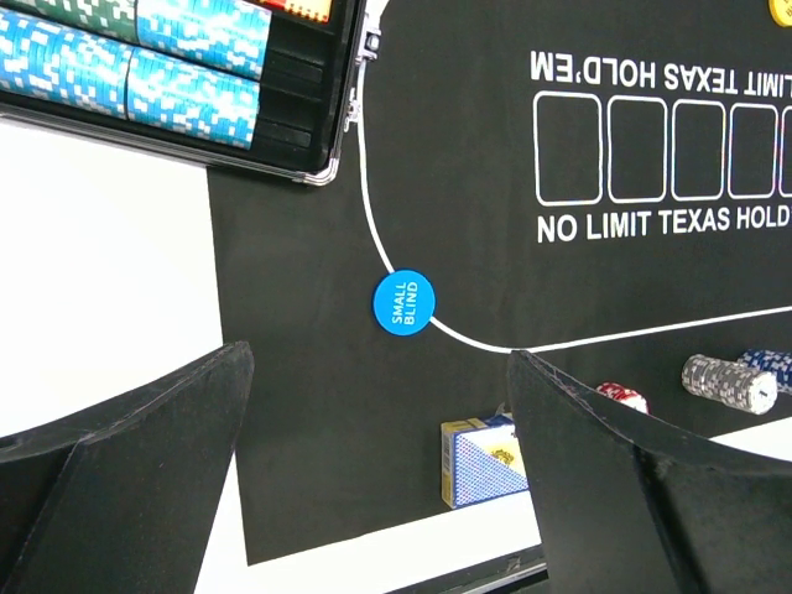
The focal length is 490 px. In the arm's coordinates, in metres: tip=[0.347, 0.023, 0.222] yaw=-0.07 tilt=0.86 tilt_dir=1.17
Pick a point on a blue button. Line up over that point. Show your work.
Blue button: at (405, 293)
Spot straight below the gripper: (285, 302)
Offset right in the image ≈ 0.090 m
Offset up in the image ≈ 0.004 m
Image right, in the arm's axes = (cos(yaw), sin(yaw)) = (cos(-0.07), sin(-0.07)) = (0.998, -0.070)
Image up, in the arm's axes = (-sin(yaw), cos(yaw)) = (0.070, 0.998)
Move = offset right * image right + offset up * image up = 0.090 * (0.998, -0.070) + 0.004 * (0.070, 0.998) = (0.090, -0.002) m
New position = tip + move = (0.347, 0.023) + (0.090, -0.002) = (0.437, 0.021) m
Length of the move = sqrt(0.090^2 + (-0.002)^2) = 0.090 m
Lined up before moving (within 0.02 m)? 0.090 >= 0.02, so no
